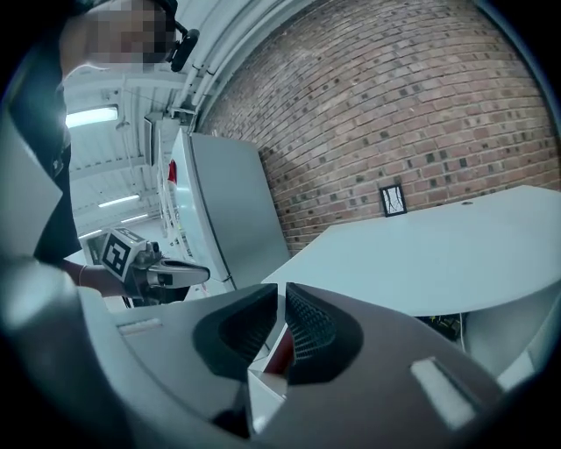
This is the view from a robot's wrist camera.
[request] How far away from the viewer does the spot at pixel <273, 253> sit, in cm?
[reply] about 89.9 cm
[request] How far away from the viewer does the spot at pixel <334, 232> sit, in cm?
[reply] about 65.5 cm
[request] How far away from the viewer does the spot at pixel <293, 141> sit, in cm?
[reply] about 82.2 cm
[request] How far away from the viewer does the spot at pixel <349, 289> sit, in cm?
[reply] about 23.4 cm
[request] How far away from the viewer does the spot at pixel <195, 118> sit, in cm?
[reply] about 137.8 cm
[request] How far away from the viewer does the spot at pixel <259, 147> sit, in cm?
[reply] about 101.4 cm
